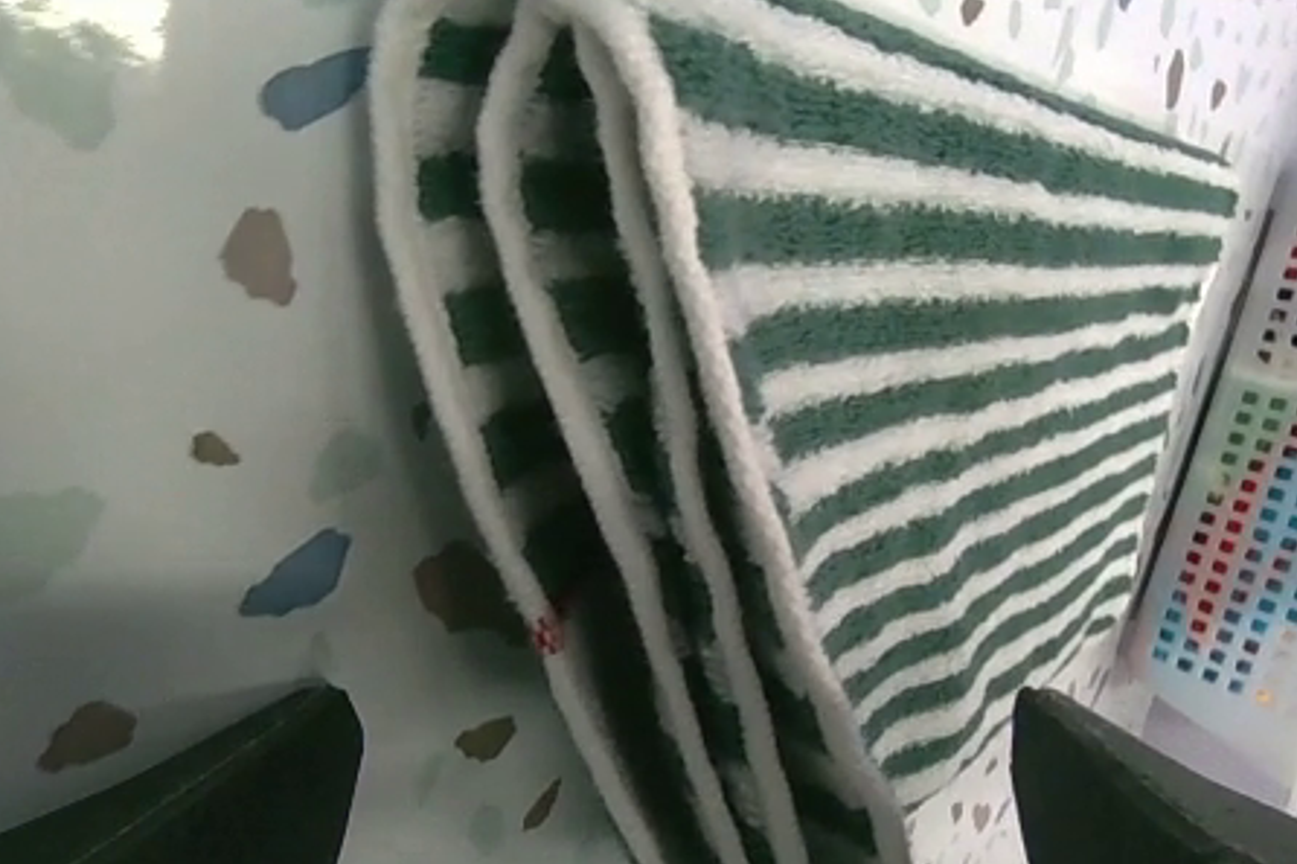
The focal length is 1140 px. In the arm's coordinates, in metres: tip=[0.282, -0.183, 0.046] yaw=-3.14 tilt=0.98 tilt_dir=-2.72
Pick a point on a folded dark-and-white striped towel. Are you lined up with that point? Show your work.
Folded dark-and-white striped towel: at (870, 338)
Where the gripper would land if it went straight down: (677, 711)
Error right in the picture ≈ 0.077 m
Error up in the picture ≈ 0.026 m
Picture right, in the arm's axes = (cos(yaw), sin(yaw)) = (cos(-3.14), sin(-3.14)) = (-1.000, -0.002)
Picture up, in the arm's axes = (-sin(yaw), cos(yaw)) = (0.002, -1.000)
Move = error right × picture right + error up × picture up = 0.077 × (-1.000, -0.002) + 0.026 × (0.002, -1.000) = (-0.077, -0.026) m
New position = tip + move = (0.282, -0.183) + (-0.077, -0.026) = (0.205, -0.209) m
Distance to move = √((-0.077)² + (-0.026)²) = 0.081 m
Lined up (within 0.02 m)? 0.081 ≥ 0.02, so no
